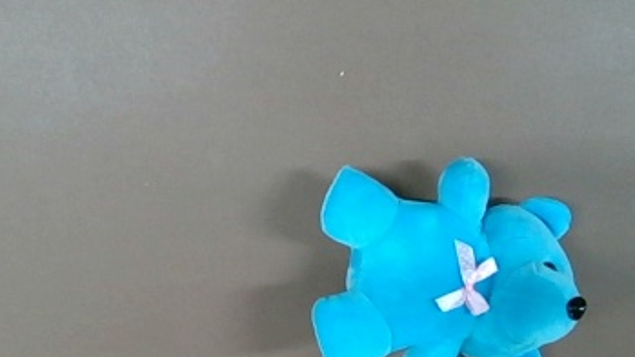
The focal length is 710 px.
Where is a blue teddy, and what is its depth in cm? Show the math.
Pixel: (448, 277)
Opposite edges: (345, 285), (572, 267)
Apparent size = √((572 - 345)² + (285 - 267)²) = 228 px
Actual size ≈ 15.8 cm
Depth = focal length × actual size / apparent size = 710 × 15.8 / 228 = 49.2 cm
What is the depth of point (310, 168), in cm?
53.8
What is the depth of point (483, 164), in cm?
54.0
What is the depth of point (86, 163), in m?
0.54
